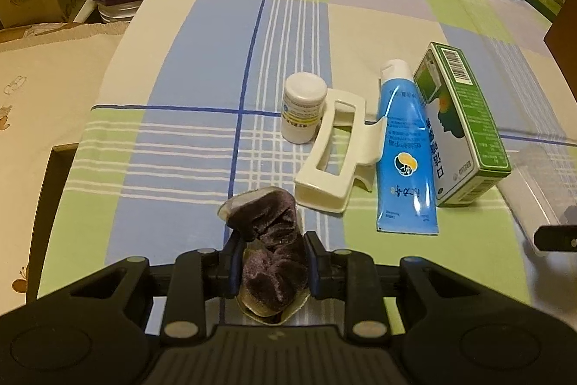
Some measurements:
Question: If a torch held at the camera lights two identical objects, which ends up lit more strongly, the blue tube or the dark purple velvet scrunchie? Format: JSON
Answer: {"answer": "the dark purple velvet scrunchie"}

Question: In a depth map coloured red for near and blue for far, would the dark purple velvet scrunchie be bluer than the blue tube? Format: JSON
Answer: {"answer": "no"}

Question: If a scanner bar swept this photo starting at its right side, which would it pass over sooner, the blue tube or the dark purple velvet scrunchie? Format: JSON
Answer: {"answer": "the blue tube"}

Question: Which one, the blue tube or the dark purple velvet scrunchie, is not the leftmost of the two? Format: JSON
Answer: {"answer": "the blue tube"}

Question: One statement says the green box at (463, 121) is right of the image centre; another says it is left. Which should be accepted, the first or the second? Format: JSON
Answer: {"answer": "the first"}

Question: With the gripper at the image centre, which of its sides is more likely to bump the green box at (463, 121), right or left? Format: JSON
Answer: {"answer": "right"}

